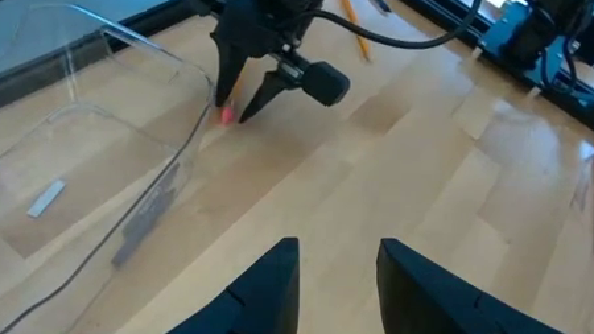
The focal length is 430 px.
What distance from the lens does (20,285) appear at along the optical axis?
32.0 centimetres

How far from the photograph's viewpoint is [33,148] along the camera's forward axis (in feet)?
1.29

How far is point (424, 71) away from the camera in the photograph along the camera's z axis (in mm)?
627

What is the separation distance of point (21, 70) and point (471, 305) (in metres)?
0.48

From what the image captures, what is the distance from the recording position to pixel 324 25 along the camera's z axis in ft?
2.06

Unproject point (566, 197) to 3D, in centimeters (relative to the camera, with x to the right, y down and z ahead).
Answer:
(34.9, 3.9, 54.6)

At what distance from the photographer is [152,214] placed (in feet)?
1.26

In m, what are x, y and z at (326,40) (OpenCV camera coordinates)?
(0.042, -0.177, 0.608)

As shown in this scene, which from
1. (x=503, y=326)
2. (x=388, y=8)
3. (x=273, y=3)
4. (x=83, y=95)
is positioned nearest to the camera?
(x=503, y=326)

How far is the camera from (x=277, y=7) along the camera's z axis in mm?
393

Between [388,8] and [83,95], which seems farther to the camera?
[388,8]

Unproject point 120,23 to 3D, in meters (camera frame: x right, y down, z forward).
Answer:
(-0.204, -0.166, 0.502)

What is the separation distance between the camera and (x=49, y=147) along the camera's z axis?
397 mm

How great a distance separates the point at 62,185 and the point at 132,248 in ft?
0.29

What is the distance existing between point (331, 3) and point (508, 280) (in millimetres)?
466

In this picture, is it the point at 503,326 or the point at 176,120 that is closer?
the point at 503,326

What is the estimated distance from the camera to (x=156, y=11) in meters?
0.53

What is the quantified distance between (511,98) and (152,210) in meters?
0.54

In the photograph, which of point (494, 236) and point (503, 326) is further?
point (494, 236)

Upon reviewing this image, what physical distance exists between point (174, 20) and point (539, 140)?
519 mm

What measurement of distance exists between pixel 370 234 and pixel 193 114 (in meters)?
0.23

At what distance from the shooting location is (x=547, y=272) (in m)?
0.46

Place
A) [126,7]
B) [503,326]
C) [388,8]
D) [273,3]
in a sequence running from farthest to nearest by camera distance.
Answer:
1. [388,8]
2. [126,7]
3. [273,3]
4. [503,326]
